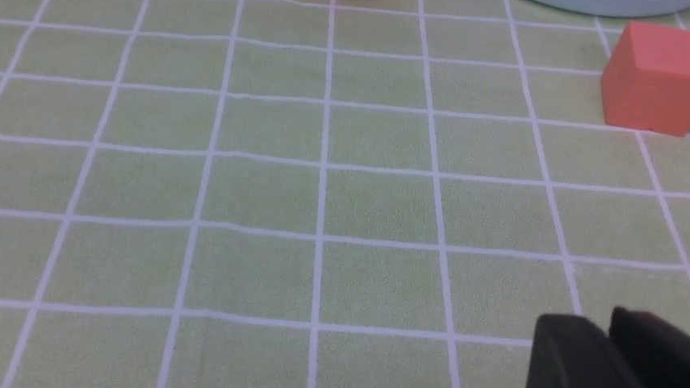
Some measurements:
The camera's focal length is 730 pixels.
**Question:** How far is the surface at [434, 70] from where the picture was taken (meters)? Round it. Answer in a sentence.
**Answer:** The estimated depth of the surface at [434, 70] from the camera is 0.36 m.

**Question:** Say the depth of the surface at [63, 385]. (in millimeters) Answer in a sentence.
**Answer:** Relative to the camera, the surface at [63, 385] sits at a depth of 230 mm.

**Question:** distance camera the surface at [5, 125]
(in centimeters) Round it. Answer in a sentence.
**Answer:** In this image, the depth of the surface at [5, 125] is roughly 30 cm.

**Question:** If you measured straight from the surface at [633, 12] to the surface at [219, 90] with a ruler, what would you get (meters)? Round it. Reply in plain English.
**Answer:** Straight-line distance, the surface at [633, 12] to the surface at [219, 90]: 0.23 m.

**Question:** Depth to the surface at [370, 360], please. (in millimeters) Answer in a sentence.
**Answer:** The camera sees the surface at [370, 360] at a depth of 249 mm.

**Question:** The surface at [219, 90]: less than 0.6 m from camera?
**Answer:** yes

